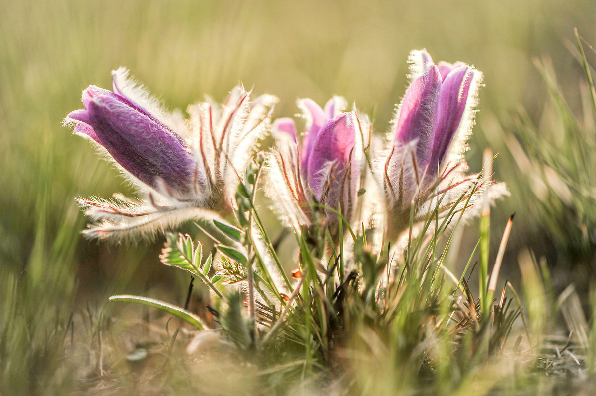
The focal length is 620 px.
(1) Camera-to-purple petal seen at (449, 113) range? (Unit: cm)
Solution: Around 17.9 centimeters
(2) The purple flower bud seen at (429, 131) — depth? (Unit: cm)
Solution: Around 18.0 centimeters
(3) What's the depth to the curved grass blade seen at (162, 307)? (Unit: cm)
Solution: Around 17.5 centimeters
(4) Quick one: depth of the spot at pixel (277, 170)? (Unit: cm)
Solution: Around 18.9 centimeters
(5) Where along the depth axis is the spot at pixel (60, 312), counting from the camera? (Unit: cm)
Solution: Around 19.4 centimeters
